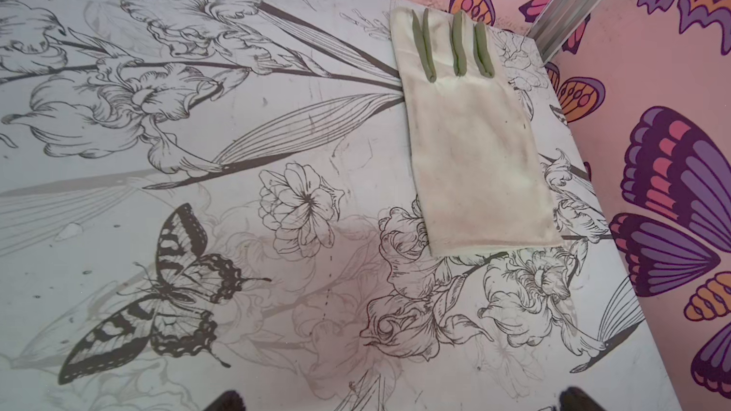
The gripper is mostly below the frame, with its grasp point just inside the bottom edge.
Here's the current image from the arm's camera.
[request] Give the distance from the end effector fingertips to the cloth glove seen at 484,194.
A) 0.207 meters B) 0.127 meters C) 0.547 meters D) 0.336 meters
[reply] A)
